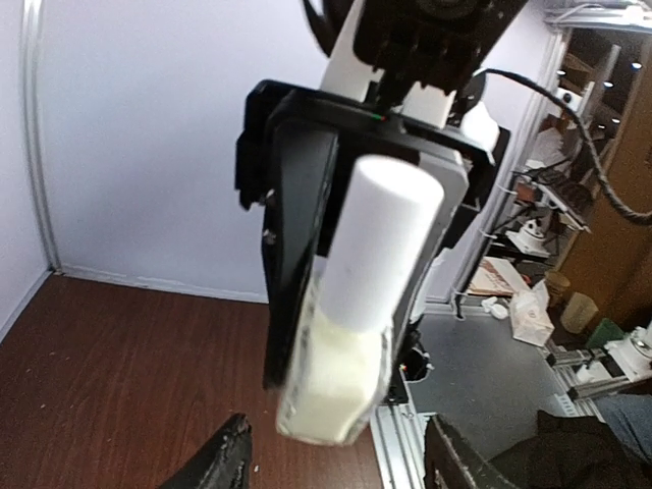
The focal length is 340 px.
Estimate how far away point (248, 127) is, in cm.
12.1
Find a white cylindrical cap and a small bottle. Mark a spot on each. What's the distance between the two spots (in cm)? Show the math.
White cylindrical cap: pixel (392, 203), depth ≈ 5.2 cm
Small bottle: pixel (340, 366), depth ≈ 6.4 cm
Gap in the image plane ≈ 3.1 cm
Depth gap = 6.4 − 5.2 = 1.2 cm
Distance = √(gap in the image plane² + depth gap²) = √(3.1² + 1.2²) = 3.3 cm
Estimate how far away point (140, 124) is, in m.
0.534
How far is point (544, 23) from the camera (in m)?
0.498
